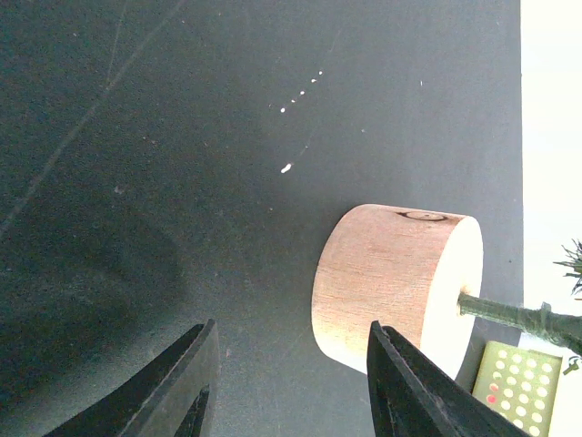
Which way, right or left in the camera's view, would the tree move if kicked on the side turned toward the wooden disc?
right
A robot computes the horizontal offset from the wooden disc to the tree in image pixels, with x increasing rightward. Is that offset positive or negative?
positive
